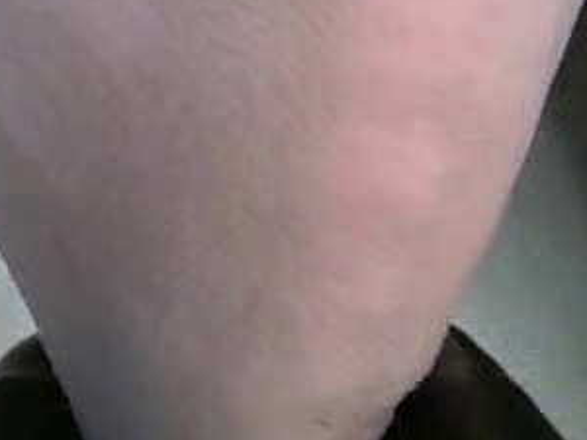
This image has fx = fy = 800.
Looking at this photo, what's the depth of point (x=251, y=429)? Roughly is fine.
about 63 mm
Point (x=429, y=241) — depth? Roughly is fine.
about 63 mm
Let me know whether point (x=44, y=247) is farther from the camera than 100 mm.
no
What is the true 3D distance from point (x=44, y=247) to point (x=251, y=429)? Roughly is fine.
about 22 mm
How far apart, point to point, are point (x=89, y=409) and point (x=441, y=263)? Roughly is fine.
about 32 mm
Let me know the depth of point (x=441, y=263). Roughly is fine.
about 65 mm
